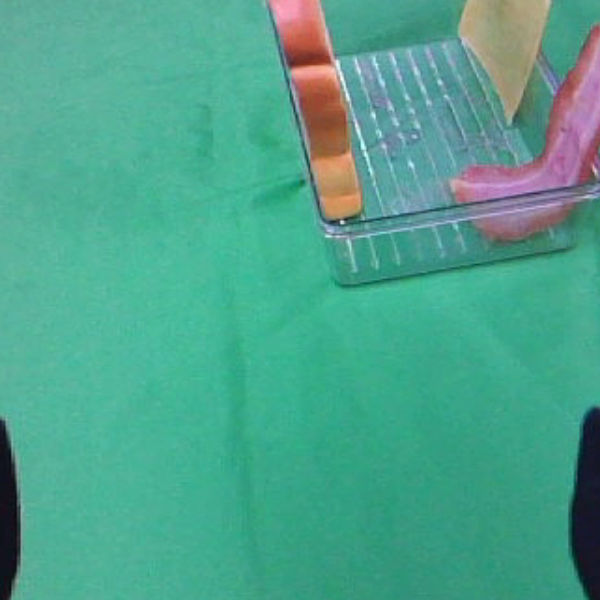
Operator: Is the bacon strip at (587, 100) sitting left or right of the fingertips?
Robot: right
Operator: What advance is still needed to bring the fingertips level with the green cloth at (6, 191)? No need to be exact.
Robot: 38 cm
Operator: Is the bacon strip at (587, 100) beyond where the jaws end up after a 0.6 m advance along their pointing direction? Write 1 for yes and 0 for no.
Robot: 0
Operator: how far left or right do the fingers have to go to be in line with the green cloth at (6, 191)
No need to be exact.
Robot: 15 cm left
